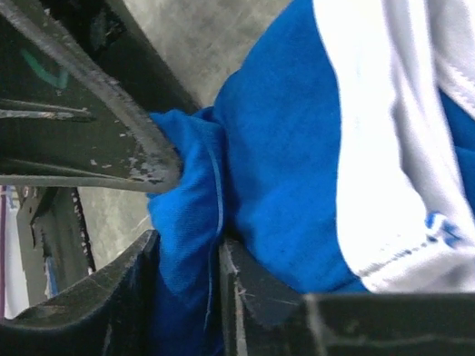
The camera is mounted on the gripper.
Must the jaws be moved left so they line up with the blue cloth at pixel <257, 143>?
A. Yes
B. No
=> B. No
